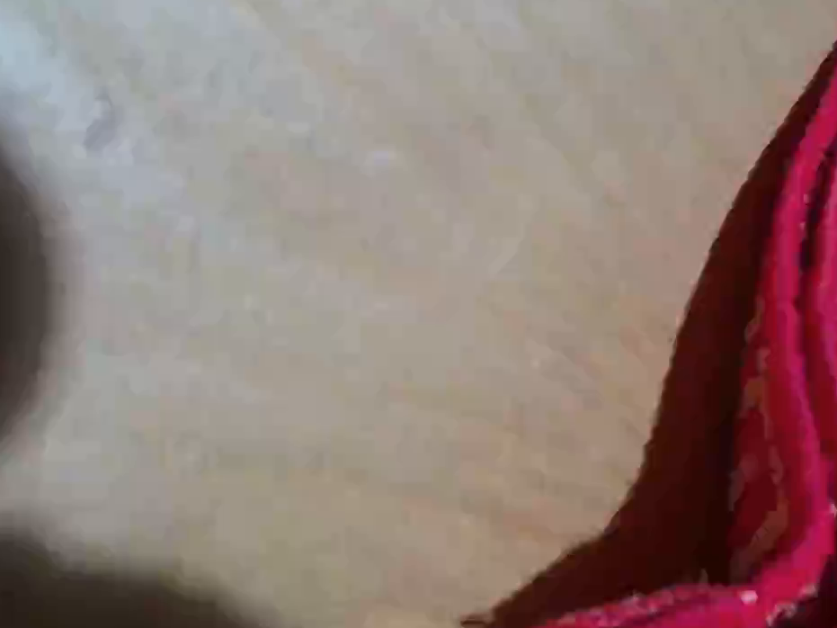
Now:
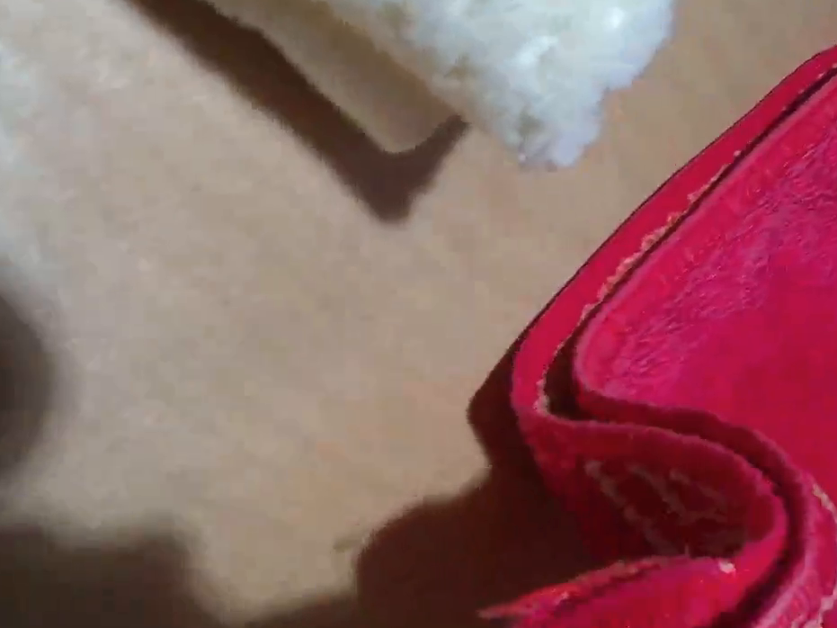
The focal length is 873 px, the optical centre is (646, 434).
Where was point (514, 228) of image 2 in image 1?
out of view
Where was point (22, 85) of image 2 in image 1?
out of view
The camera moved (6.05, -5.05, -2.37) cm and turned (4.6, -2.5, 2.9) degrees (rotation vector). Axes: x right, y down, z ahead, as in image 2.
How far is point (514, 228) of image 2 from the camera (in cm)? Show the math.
Same point in image 1: out of view, so can't triangulate
Depth by eye ≈ 15.8 cm
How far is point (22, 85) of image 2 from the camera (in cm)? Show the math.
Same point in image 1: out of view, so can't triangulate
Depth by eye ≈ 9.8 cm
